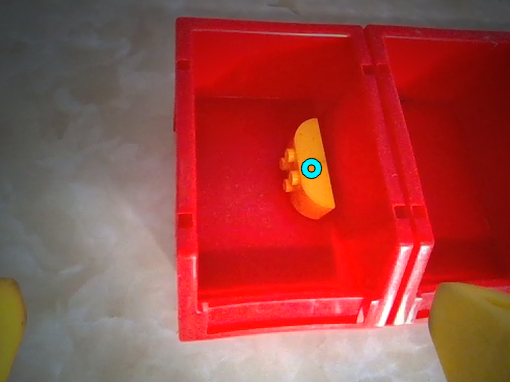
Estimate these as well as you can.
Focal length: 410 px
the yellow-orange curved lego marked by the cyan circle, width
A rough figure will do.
0.03 metres

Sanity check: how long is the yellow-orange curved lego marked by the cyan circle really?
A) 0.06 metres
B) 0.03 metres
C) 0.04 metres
A

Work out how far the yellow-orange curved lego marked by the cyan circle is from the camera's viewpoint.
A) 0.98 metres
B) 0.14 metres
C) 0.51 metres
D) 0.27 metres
D

